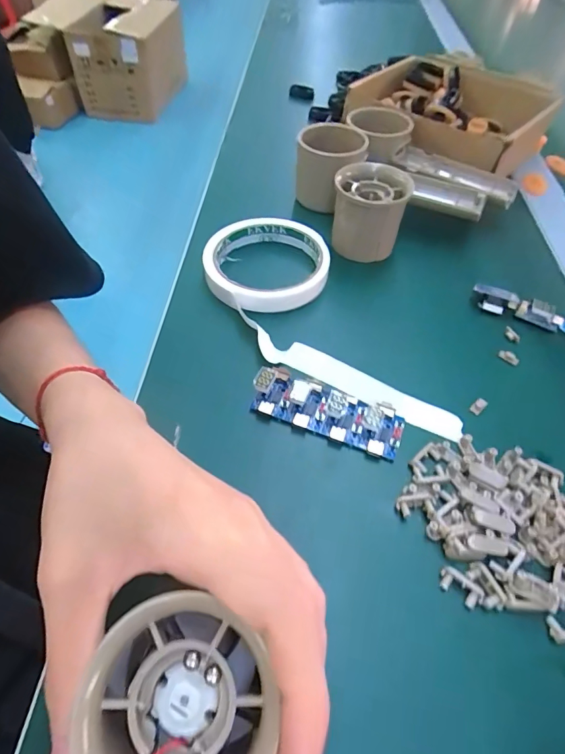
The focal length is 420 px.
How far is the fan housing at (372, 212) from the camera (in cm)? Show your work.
Opposite edges: (372, 162), (372, 263)
True size: about 7.7 cm
Size in the image = 263 - 162 = 101 px
Depth = focal length * true size / size in the image = 420 * 7.7 / 101 = 32.0 cm
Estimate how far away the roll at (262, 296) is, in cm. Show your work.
Opposite edges: (202, 265), (330, 265)
True size: about 9.6 cm
Size in the image = 330 - 202 = 128 px
Depth = focal length * true size / size in the image = 420 * 9.6 / 128 = 31.5 cm
